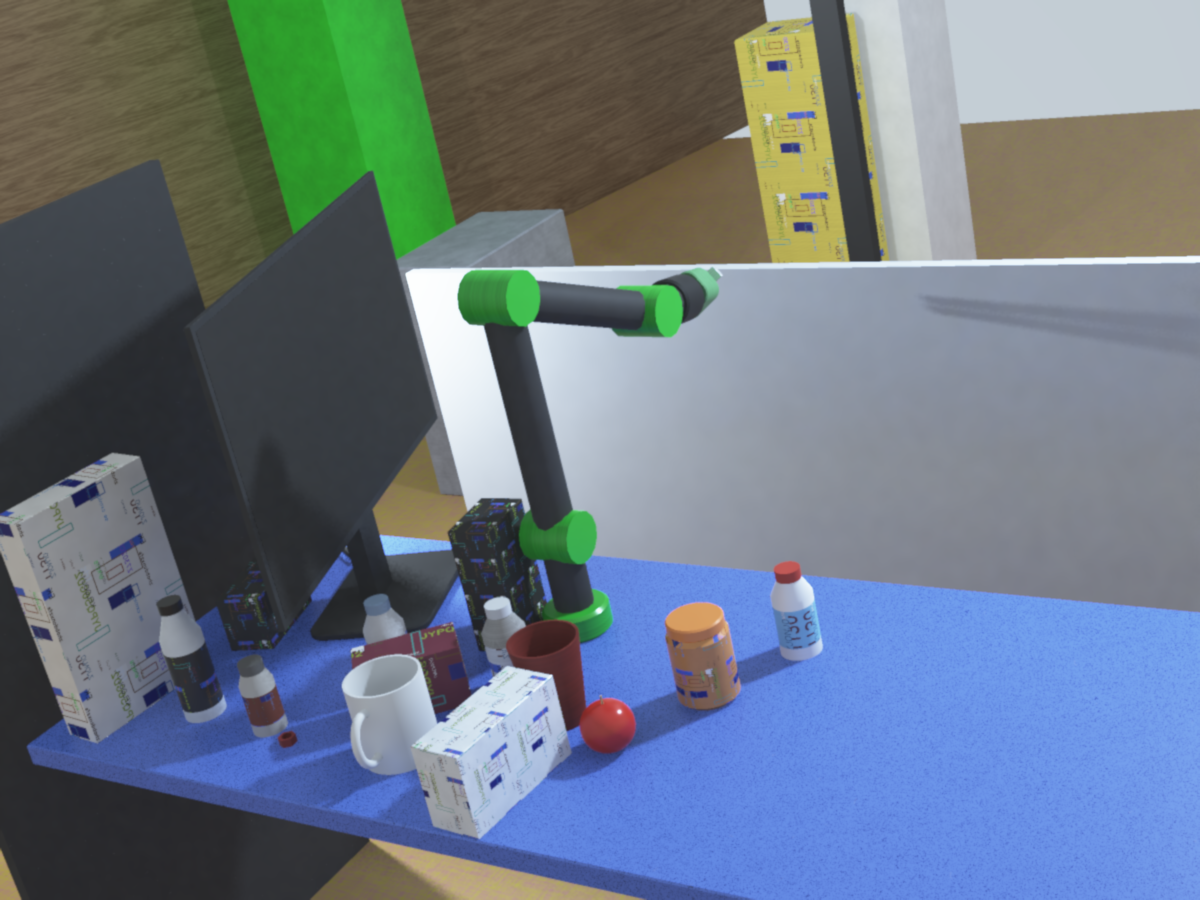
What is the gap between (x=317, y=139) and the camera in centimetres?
492.2

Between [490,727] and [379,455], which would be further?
[379,455]

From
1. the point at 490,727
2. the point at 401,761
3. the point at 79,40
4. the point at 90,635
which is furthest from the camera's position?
the point at 79,40

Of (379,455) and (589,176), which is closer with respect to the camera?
(379,455)

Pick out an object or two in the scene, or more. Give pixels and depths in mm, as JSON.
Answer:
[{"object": "nut", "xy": [287, 739], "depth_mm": 2008}, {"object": "bottle", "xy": [189, 662], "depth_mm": 2078}]

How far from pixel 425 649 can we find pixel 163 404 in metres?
0.69

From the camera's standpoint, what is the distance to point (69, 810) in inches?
92.53

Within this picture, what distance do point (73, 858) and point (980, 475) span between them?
1.35 meters

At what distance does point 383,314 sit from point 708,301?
460 mm

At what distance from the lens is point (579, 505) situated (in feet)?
9.06

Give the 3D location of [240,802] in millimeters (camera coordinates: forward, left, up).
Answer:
(1954, 410, -402)

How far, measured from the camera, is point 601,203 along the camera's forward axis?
6.42 metres

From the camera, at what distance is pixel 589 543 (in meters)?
2.08

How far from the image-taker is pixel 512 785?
1.80m

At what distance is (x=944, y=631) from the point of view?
1.95m

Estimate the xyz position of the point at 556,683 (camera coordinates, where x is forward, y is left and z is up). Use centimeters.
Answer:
(188.5, 4.8, -25.7)

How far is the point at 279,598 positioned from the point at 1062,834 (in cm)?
91.8

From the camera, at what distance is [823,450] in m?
2.47
